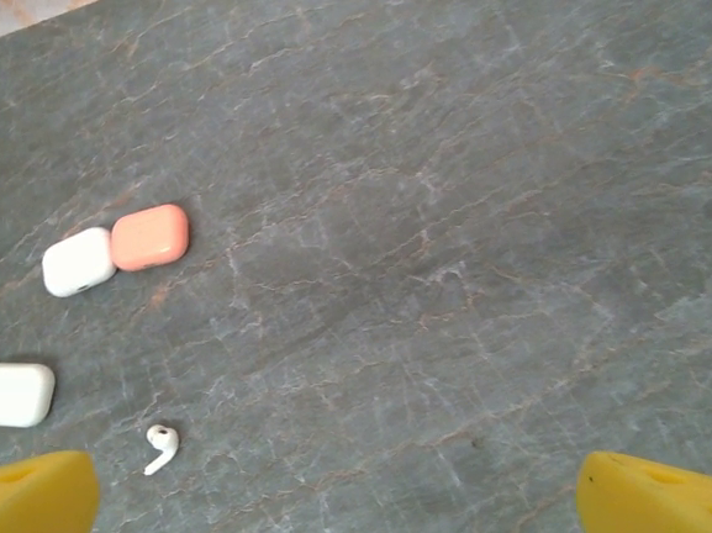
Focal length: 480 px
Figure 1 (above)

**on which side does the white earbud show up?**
left

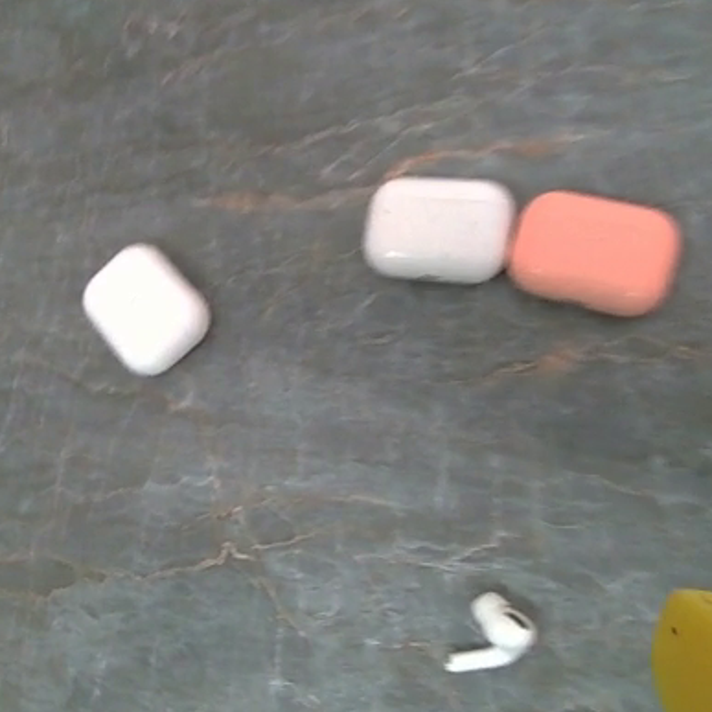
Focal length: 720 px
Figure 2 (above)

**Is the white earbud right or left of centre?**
right

